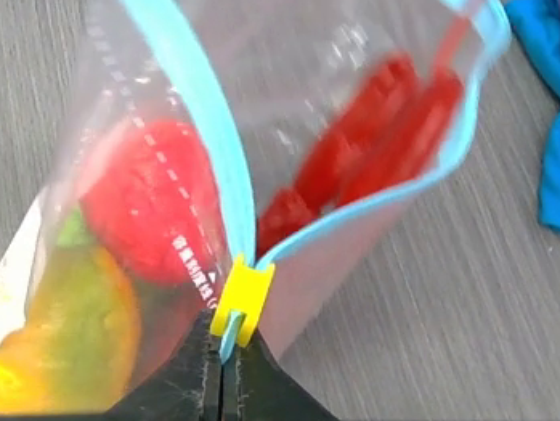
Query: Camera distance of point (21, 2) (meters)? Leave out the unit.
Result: 0.449
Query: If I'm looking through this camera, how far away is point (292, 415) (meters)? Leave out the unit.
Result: 0.085
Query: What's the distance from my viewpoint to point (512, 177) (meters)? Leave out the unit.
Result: 0.446
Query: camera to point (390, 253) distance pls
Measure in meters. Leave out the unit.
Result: 0.409
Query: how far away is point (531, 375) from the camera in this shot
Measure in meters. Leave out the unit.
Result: 0.389
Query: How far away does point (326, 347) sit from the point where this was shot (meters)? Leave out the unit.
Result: 0.377
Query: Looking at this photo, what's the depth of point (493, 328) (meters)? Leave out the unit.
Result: 0.399
